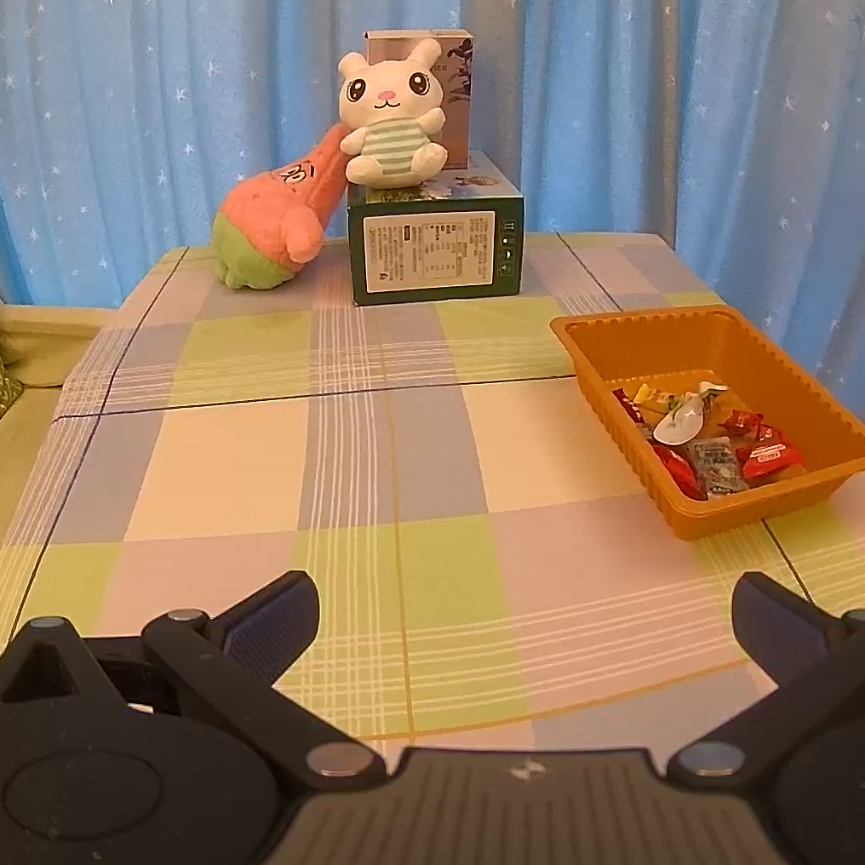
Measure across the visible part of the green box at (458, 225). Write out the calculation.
Actual size ≈ 20.3 cm
Opposite edges: (348, 233), (523, 221)
Apparent size = √((523 − 348)² + (233 − 221)²) = 175 px
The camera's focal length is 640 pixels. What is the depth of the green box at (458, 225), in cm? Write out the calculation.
Distance = focal length × actual size / apparent size = 640 × 20.3 / 175 = 74.2 cm
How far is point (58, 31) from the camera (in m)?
0.812
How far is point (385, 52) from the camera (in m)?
0.678
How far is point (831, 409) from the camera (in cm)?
52.1
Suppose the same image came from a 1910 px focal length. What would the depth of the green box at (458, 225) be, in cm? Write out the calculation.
Distance = focal length × actual size / apparent size = 1910 × 20.3 / 175 = 221.6 cm
